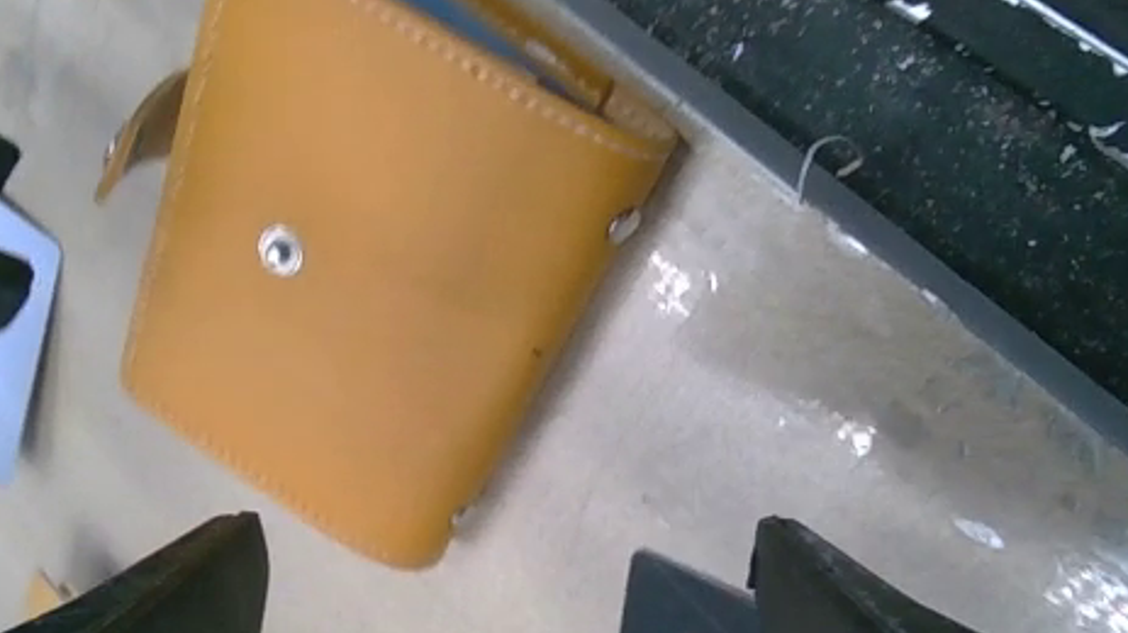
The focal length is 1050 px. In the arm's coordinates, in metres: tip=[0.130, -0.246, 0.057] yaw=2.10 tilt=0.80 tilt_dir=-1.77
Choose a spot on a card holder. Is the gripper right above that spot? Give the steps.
Card holder: at (412, 174)
Going straight down, the gripper lands at: (682, 442)
Gap right in the image ≈ -0.038 m
Gap up in the image ≈ 0.046 m
Image right, in the arm's axes = (cos(yaw), sin(yaw)) = (cos(2.10), sin(2.10)) = (-0.505, 0.863)
Image up, in the arm's axes = (-sin(yaw), cos(yaw)) = (-0.863, -0.505)
Move = gap right × image right + gap up × image up = -0.038 × (-0.505, 0.863) + 0.046 × (-0.863, -0.505) = (-0.021, -0.056) m
New position = tip + move = (0.130, -0.246) + (-0.021, -0.056) = (0.109, -0.302) m
Length of the move = √((-0.021)² + (-0.056)²) = 0.060 m
Lined up (within 0.02 m)? 0.060 ≥ 0.02, so no
